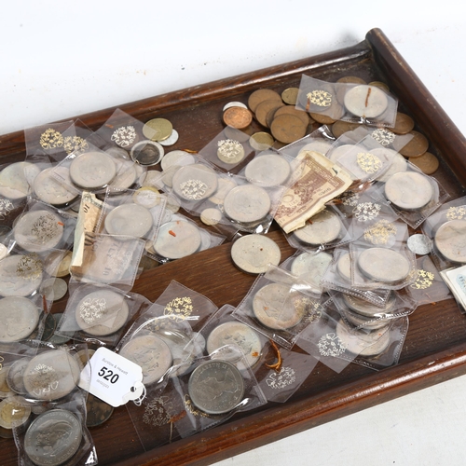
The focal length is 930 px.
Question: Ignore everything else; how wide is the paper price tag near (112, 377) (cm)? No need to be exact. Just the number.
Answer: 3

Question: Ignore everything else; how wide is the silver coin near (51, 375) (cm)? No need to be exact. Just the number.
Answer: 4

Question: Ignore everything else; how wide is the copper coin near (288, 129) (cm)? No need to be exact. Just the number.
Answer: 3

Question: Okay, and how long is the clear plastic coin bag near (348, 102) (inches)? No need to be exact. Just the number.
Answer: 3

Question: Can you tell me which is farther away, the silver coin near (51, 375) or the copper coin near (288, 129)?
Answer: copper coin

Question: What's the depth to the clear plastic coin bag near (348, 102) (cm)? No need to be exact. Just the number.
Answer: 79

